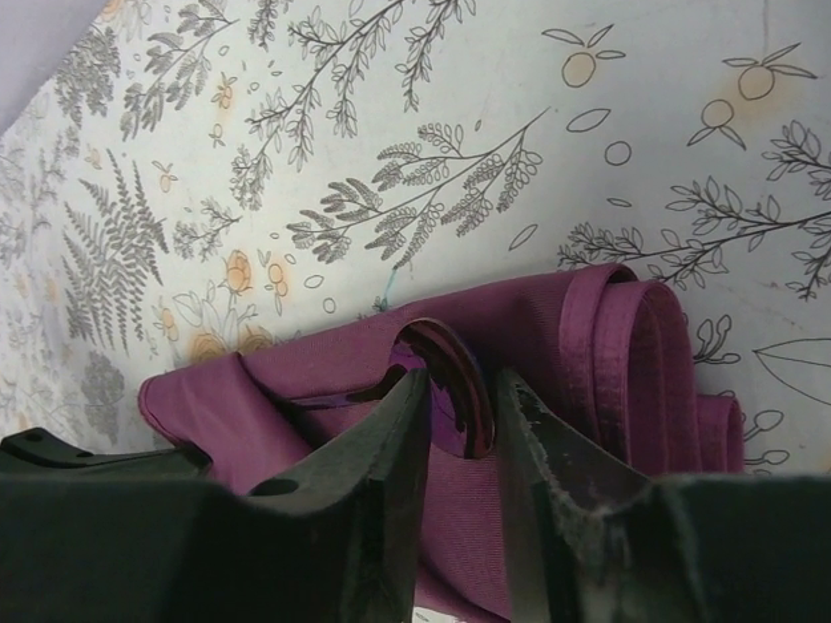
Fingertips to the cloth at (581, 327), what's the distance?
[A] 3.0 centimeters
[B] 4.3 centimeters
B
